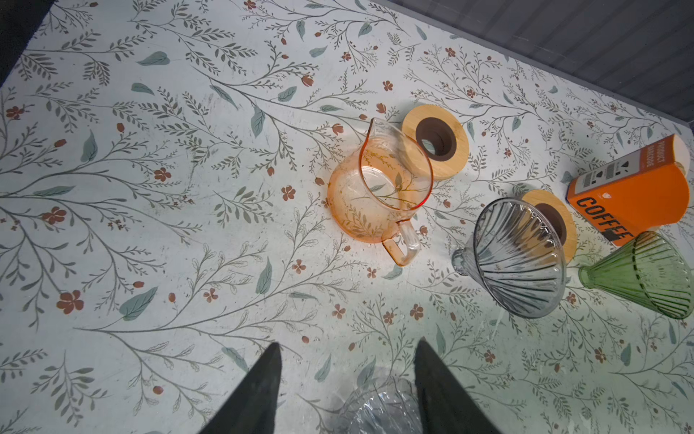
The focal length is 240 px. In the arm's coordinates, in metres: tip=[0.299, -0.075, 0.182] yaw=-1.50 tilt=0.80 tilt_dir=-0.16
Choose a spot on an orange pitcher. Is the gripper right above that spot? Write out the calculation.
Orange pitcher: at (381, 181)
Spot straight below the gripper: (306, 322)
Offset right in the image ≈ 0.089 m
Offset up in the image ≈ 0.157 m
Image right, in the arm's axes = (cos(yaw), sin(yaw)) = (cos(-1.50), sin(-1.50)) = (0.071, -0.997)
Image up, in the arm's axes = (-sin(yaw), cos(yaw)) = (0.997, 0.071)
Move = offset right × image right + offset up × image up = 0.089 × (0.071, -0.997) + 0.157 × (0.997, 0.071) = (0.163, -0.078) m
Target = tip + move = (0.299, -0.075) + (0.163, -0.078) = (0.462, -0.153) m
Length of the move = √(0.163² + (-0.078)²) = 0.181 m
Lined up (within 0.02 m)? 0.181 ≥ 0.02, so no
